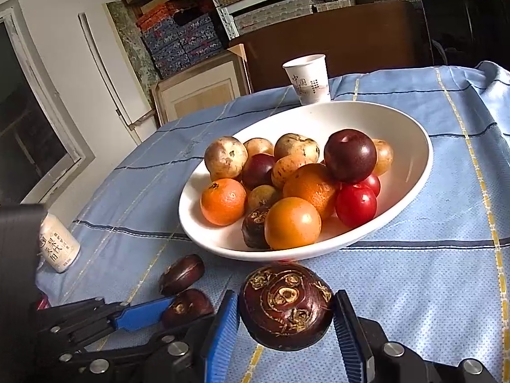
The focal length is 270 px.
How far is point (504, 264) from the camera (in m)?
0.145
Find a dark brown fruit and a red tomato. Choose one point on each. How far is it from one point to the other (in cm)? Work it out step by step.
Dark brown fruit: pixel (284, 301), depth ≈ 11.0 cm
Red tomato: pixel (355, 202), depth ≈ 18.5 cm
Gap across the image ≈ 6.8 cm
Depth gap = 18.5 − 11.0 = 7.5 cm
Total distance = √(gap across the image² + depth gap²) = √(6.8² + 7.5²) = 10.1 cm
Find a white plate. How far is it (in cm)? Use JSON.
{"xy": [319, 120], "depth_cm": 33.9}
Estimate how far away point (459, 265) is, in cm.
16.3
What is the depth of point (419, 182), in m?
0.178
